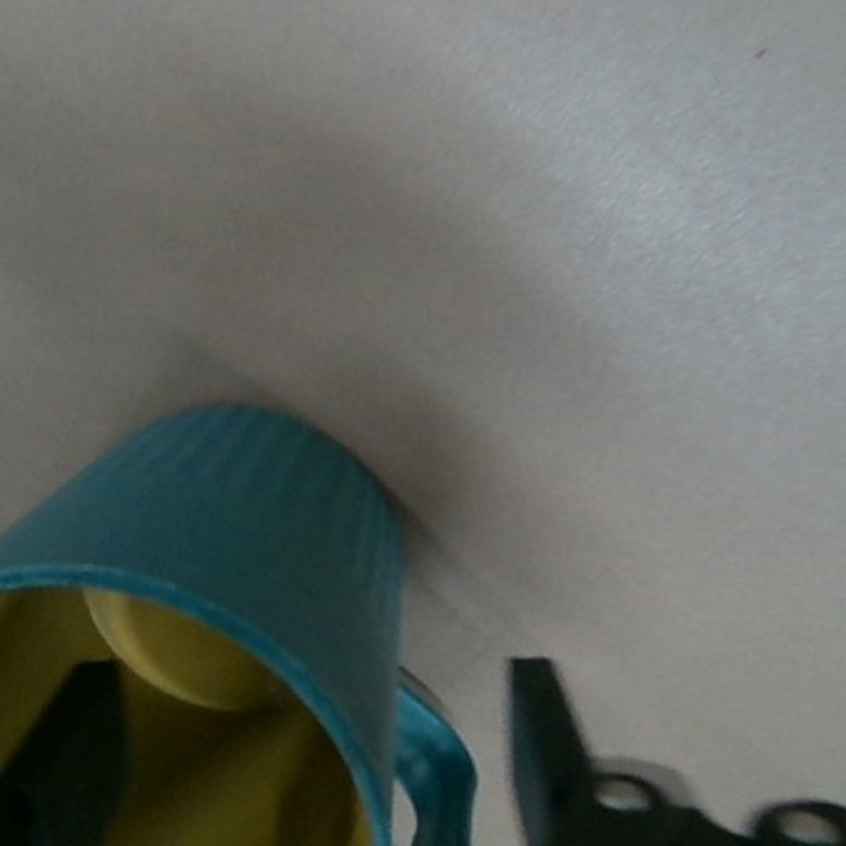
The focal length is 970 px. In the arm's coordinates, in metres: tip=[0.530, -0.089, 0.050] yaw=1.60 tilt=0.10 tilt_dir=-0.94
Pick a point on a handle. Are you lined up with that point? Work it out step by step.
Handle: pixel (435, 794)
Spot straight below the gripper: (342, 592)
Error right in the picture ≈ 0.021 m
Error up in the picture ≈ -0.044 m
Picture right, in the arm's axes = (cos(yaw), sin(yaw)) = (cos(1.60), sin(1.60)) = (-0.029, 1.000)
Picture up, in the arm's axes = (-sin(yaw), cos(yaw)) = (-1.000, -0.029)
Move = error right * picture right + error up * picture up = 0.021 * (-0.029, 1.000) + (-0.044) * (-1.000, -0.029) = (0.043, 0.022) m
Target = tip + move = (0.530, -0.089) + (0.043, 0.022) = (0.573, -0.067) m
Length of the move = sqrt(0.043^2 + 0.022^2) = 0.048 m
Lined up (within 0.02 m)? 0.048 >= 0.02, so no
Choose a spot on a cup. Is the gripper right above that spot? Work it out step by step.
Cup: pixel (245, 522)
Spot straight below the gripper: (342, 592)
Error right in the picture ≈ -0.009 m
Error up in the picture ≈ 0.034 m
Picture right, in the arm's axes = (cos(yaw), sin(yaw)) = (cos(1.60), sin(1.60)) = (-0.029, 1.000)
Picture up, in the arm's axes = (-sin(yaw), cos(yaw)) = (-1.000, -0.029)
Move = error right * picture right + error up * picture up = -0.009 * (-0.029, 1.000) + 0.034 * (-1.000, -0.029) = (-0.034, -0.010) m
Target = tip + move = (0.530, -0.089) + (-0.034, -0.010) = (0.496, -0.099) m
Length of the move = sqrt((-0.034)^2 + (-0.010)^2) = 0.035 m
Lined up (within 0.02 m)? 0.035 >= 0.02, so no
